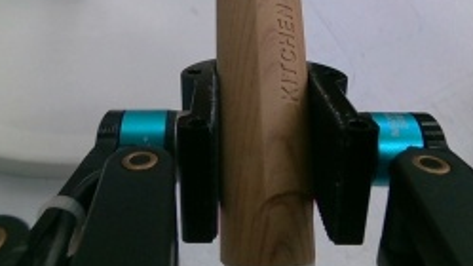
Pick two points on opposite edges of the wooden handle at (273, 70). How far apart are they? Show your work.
True span ≈ 2.0 cm
Edges: (219, 71), (304, 70)
Apparent span = sqrt((304 - 219)^2 + (71 - 70)^2) = 85 px
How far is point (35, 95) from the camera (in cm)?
16.8
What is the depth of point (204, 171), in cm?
7.8
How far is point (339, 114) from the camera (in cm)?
7.7
